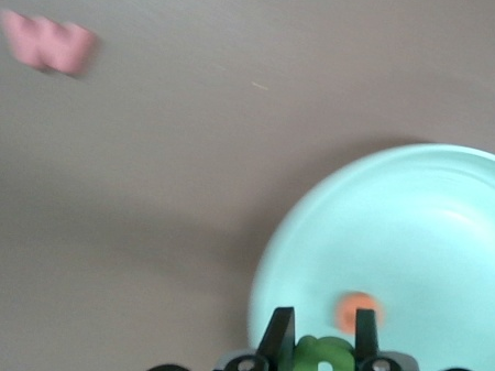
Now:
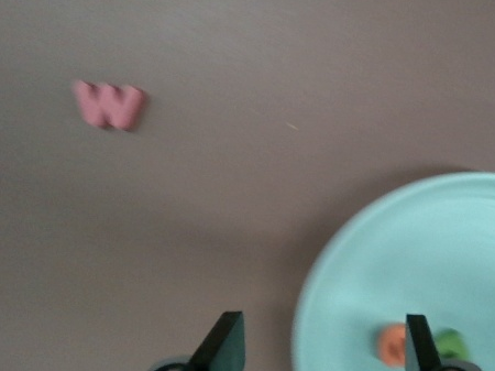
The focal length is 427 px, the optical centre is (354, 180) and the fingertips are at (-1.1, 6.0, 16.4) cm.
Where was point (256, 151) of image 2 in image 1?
[218, 109]
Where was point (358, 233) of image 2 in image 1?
[322, 201]
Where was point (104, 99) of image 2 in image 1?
[42, 36]
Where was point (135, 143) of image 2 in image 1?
[80, 91]
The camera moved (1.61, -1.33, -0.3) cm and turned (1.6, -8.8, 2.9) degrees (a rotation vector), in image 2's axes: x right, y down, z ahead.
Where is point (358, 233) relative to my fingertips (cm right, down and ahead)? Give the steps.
Match in image 1: (322, 201)
Lens distortion: small
With the camera's turn undone = (322, 201) rotated by (-1.6, 8.8, -2.9) degrees = (389, 213)
Shift in x = 389 - 358 = 31 px
Pixels from centre = 389 - 354 = 35 px
Depth = (focal length × move right - pixels from centre × move ahead) / shift = (427 × 1.61 - 35 × (-0.3)) / 31 = (687.47 - (-10.5)) / 31 = 697.97 / 31 = 22.5 cm
Right of the camera = (x - centre x) × depth / focal length = (358 - 354) × 22.5 / 427 = 0.2 cm
Down from the camera = (y - centre y) × depth / focal length = (233 - 180) × 22.5 / 427 = 2.8 cm
Offset = (right, down, depth) - fingertips = (0.2, 2.8, 22.5) - (-1.1, 6.0, 16.4) = (1.3, -3.2, 6.1) cm
Would the fingertips close on that exact spot? no
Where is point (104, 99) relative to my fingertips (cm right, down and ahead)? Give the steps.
Match in image 1: (42, 36)
Lens distortion: small
With the camera's turn undone = (42, 36) rotated by (-1.6, 8.8, -2.9) degrees = (129, 74)
Shift in x = 129 - 104 = 25 px
Pixels from centre = 129 - 354 = -225 px
Depth = (focal length × move right - pixels from centre × move ahead) / shift = (427 × 1.61 - (-225) × (-0.3)) / 25 = (687.47 - 67.5) / 25 = 619.97 / 25 = 24.8 cm
Right of the camera ≈ -14.7 cm
Down from the camera ≈ -4.7 cm
Offset = (right, down, depth) - fingertips = (-14.7, -4.7, 24.8) - (-1.1, 6.0, 16.4) = (-13.6, -10.7, 8.4) cm
Would the fingertips close on that exact spot? no
